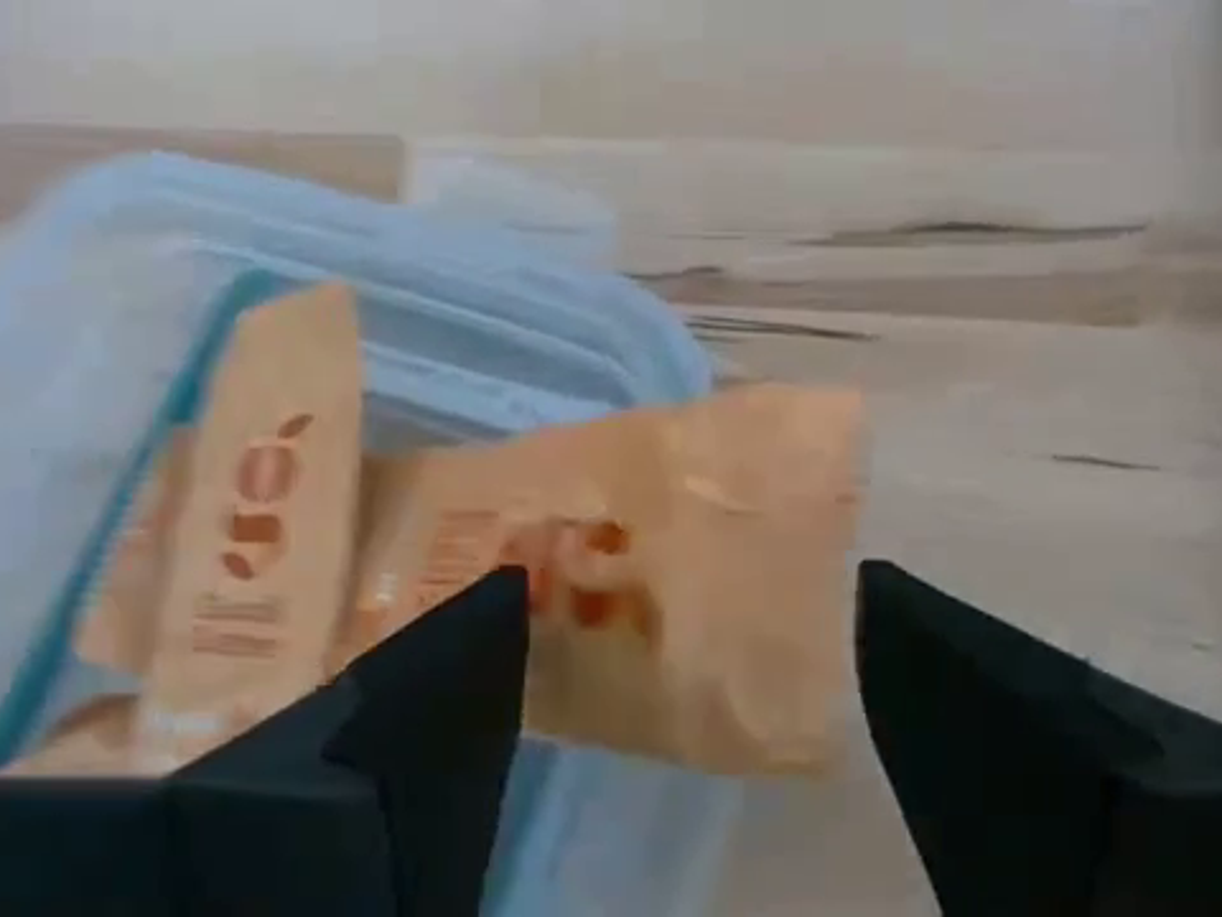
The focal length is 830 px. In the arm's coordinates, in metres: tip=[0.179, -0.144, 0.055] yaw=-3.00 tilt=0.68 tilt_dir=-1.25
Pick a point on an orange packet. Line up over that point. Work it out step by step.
Orange packet: at (726, 574)
Going straight down, the gripper lands at: (694, 600)
Gap right in the image ≈ 0.004 m
Gap up in the image ≈ 0.002 m
Image right, in the arm's axes = (cos(yaw), sin(yaw)) = (cos(-3.00), sin(-3.00)) = (-0.990, -0.141)
Image up, in the arm's axes = (-sin(yaw), cos(yaw)) = (0.141, -0.990)
Move = gap right × image right + gap up × image up = 0.004 × (-0.990, -0.141) + 0.002 × (0.141, -0.990) = (-0.004, -0.003) m
Target = tip + move = (0.179, -0.144) + (-0.004, -0.003) = (0.175, -0.147) m
Length of the move = √((-0.004)² + (-0.003)²) = 0.005 m
Lined up before moving (within 0.02 m)? 0.005 < 0.02, so yes
